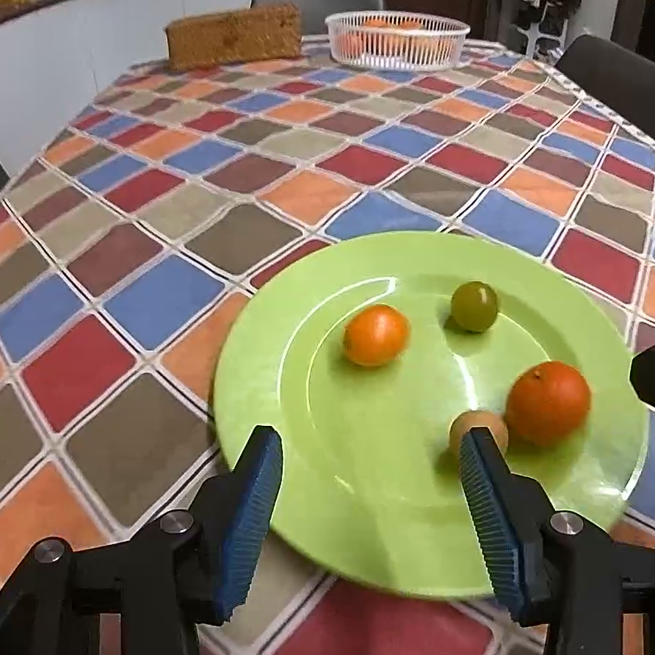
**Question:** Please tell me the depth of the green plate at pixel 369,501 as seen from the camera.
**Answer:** 18 cm

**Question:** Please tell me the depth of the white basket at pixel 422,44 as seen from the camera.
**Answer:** 64 cm

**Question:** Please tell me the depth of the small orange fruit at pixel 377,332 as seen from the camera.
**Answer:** 22 cm

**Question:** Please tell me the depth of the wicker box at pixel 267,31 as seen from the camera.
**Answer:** 68 cm

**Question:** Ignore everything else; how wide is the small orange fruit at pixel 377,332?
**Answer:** 3 cm

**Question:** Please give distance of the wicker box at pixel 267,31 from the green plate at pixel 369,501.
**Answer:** 81 cm

